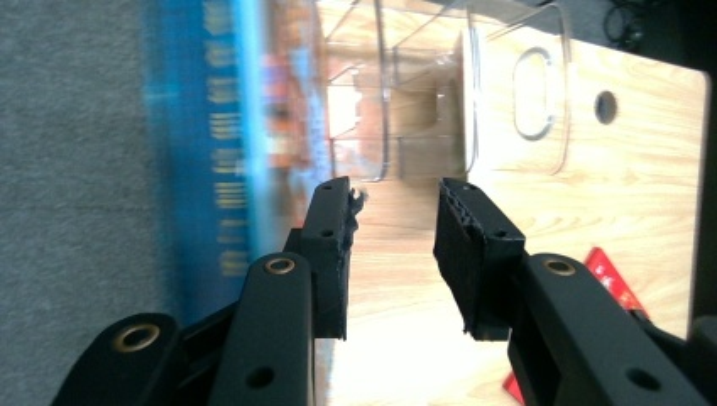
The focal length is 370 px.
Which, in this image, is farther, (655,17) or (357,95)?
(655,17)

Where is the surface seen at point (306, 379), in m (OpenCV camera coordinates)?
(-0.007, 0.023, 0.048)

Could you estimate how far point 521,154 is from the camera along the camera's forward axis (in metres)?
0.469

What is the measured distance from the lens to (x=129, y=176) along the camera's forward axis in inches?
33.82

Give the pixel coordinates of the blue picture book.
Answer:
(212, 142)

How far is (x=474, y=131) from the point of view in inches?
11.50

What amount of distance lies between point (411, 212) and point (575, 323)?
36.5 centimetres

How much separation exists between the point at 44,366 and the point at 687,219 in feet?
4.374

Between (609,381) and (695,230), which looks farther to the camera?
(695,230)

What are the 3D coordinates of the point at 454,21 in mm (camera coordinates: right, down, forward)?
(112, -212, 427)

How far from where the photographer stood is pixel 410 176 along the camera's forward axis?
1.366 ft

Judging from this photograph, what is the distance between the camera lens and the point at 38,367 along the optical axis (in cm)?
81.7

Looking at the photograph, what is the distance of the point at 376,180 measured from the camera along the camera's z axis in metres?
0.401

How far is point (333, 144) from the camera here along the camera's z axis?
1.251 feet

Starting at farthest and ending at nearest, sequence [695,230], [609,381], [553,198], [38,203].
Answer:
1. [38,203]
2. [695,230]
3. [553,198]
4. [609,381]

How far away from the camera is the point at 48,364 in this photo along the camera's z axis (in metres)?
0.824

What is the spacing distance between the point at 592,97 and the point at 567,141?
28.4cm

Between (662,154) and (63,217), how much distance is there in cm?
118.3
